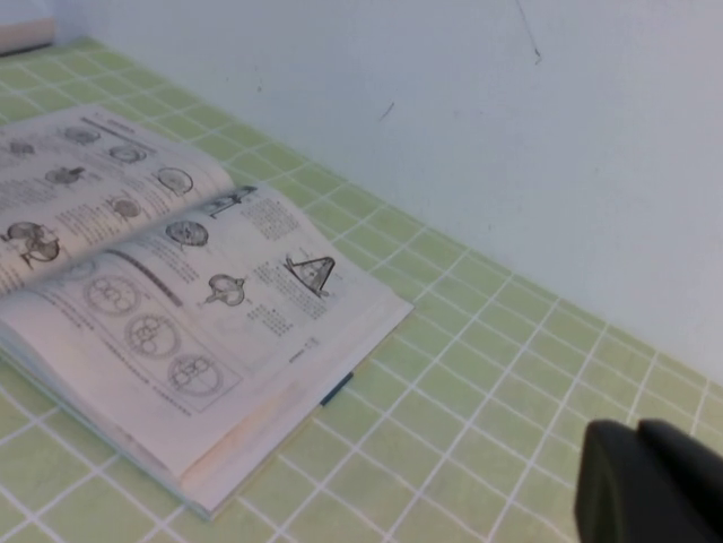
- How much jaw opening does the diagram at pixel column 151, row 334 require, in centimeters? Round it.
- My estimate is 3 centimeters.
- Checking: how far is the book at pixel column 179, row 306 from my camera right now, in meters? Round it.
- Approximately 0.45 meters.
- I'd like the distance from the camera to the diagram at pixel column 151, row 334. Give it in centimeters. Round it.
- Roughly 43 centimeters.
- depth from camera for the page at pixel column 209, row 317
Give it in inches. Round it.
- 18 inches or so.
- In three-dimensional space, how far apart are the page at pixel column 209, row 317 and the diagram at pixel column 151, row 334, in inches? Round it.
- That's roughly 2 inches.
